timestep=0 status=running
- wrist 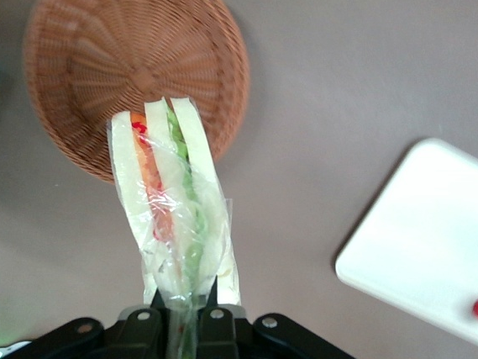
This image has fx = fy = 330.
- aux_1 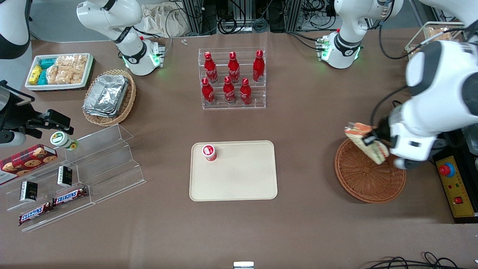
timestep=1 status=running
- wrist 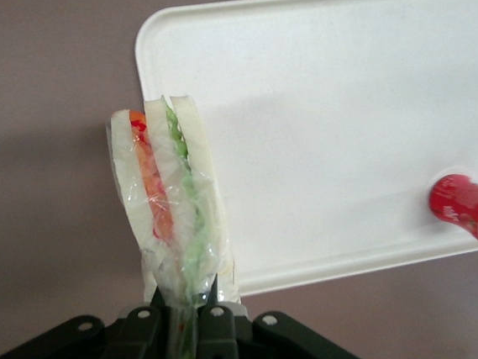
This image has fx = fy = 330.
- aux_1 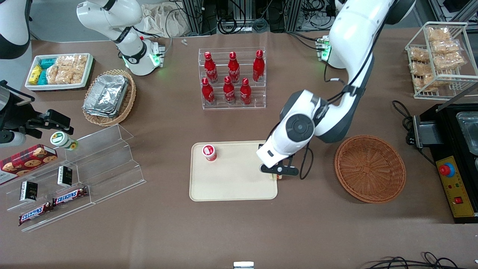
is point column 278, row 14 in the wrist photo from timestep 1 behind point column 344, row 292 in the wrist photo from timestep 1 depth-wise no
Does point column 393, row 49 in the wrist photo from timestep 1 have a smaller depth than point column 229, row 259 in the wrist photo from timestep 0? no
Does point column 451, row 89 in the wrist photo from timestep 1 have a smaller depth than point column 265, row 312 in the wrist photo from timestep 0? yes
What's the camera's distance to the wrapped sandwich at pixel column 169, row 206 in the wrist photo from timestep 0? about 139 millimeters
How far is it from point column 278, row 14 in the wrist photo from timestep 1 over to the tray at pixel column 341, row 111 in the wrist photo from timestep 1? about 103 millimeters
